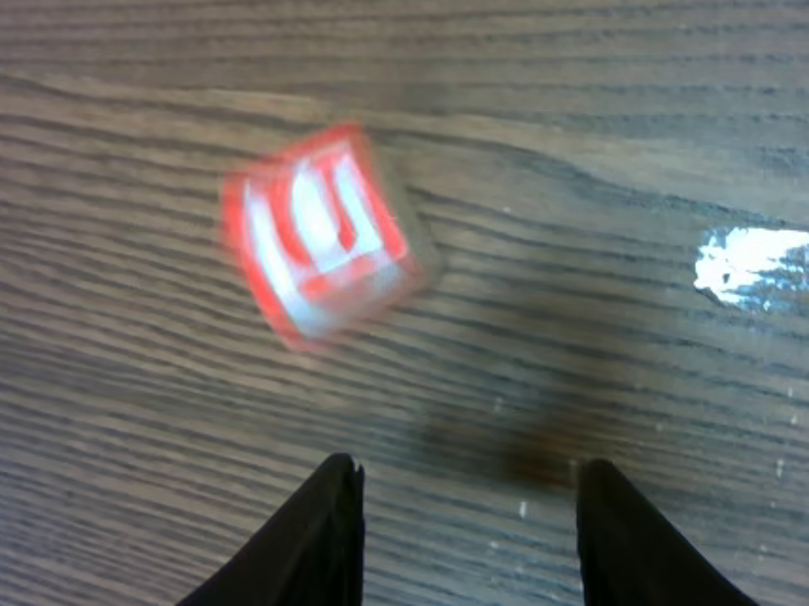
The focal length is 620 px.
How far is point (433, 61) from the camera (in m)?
0.149
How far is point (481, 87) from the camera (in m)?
0.146
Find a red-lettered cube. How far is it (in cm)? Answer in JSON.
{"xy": [326, 236], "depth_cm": 14.8}
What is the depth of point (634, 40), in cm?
14.1
